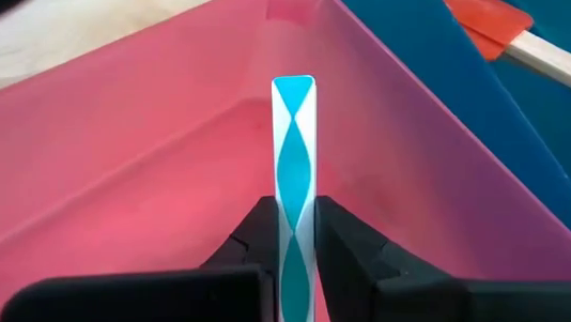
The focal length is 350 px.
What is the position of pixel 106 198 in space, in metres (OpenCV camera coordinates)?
(-0.077, 0.016, 0.145)

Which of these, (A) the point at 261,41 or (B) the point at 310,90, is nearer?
(B) the point at 310,90

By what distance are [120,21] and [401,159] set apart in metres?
0.16

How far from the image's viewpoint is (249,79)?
0.572ft

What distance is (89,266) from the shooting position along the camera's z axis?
134mm

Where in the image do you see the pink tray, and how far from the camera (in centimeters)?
(123, 193), 14.8 centimeters

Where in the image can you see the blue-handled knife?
[293, 172]

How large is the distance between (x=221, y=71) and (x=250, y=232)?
10.1cm

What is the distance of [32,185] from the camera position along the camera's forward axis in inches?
5.02

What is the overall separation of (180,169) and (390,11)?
0.407 ft

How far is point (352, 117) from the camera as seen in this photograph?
15.4 centimetres

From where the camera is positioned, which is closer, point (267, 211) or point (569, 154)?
point (267, 211)

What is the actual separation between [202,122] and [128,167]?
4.1 cm

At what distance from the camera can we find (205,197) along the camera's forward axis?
0.16m

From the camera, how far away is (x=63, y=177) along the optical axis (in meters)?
0.14

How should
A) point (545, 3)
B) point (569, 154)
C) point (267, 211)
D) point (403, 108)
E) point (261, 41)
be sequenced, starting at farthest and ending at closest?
point (545, 3) > point (569, 154) > point (261, 41) > point (403, 108) > point (267, 211)

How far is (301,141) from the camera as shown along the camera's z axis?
0.09m

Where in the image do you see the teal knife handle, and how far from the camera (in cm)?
(293,203), 9.4 cm

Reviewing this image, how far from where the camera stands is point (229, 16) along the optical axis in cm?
13.4

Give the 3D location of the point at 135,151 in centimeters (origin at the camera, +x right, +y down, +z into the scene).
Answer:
(-6.8, -0.4, 15.5)
